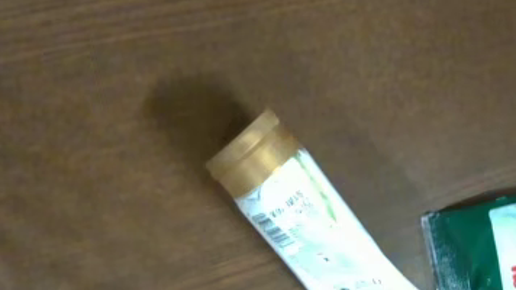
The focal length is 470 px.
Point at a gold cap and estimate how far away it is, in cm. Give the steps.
Location: (261, 150)
Opposite edges: (221, 184), (284, 128)
Span in the image = √((284 − 221)² + (184 − 128)²) = 84 px
Physical span ≈ 4.4 cm
Depth = focal length × physical span ÷ span in the image = 470 × 4.4 ÷ 84 = 24.6 cm
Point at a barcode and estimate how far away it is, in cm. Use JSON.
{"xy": [277, 234], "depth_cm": 25.4}
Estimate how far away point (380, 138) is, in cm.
29.9
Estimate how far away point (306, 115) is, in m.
0.290
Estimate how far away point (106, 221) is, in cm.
27.7
